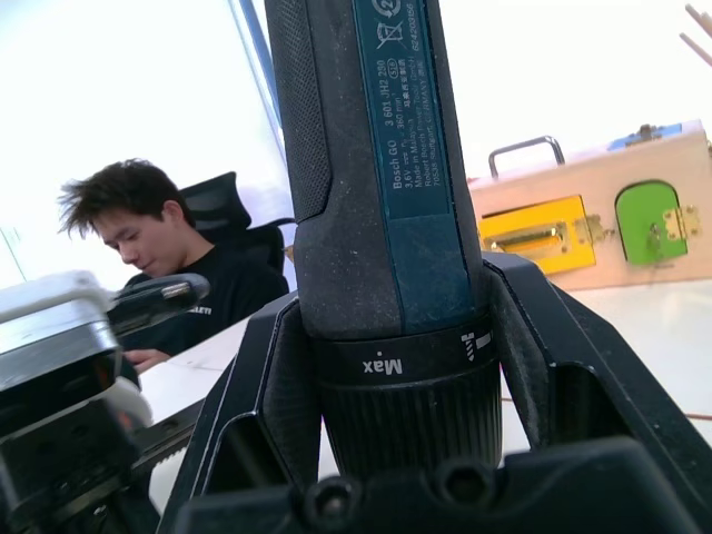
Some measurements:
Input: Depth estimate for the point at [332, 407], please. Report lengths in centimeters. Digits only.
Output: 8.3
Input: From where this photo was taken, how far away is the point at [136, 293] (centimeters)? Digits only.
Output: 13.4
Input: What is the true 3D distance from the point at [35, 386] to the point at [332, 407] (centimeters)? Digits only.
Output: 7.6
